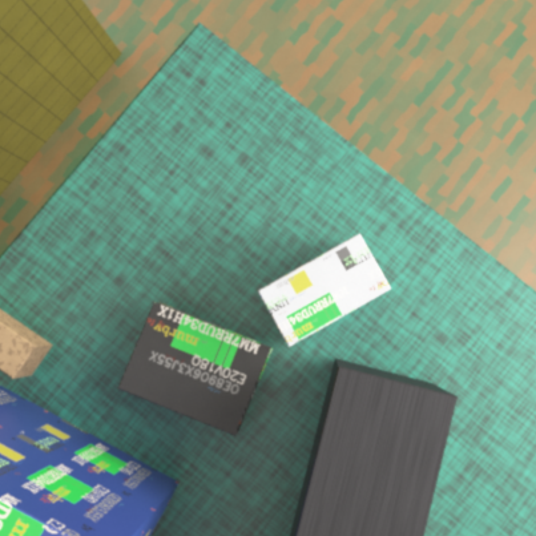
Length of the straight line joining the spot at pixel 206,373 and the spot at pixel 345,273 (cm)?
12.4

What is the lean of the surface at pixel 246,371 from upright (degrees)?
90

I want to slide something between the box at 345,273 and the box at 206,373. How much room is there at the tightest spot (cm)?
1.3

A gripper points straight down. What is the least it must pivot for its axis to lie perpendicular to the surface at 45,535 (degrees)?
1

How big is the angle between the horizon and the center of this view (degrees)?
86

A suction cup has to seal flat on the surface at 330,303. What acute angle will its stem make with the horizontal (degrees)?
90

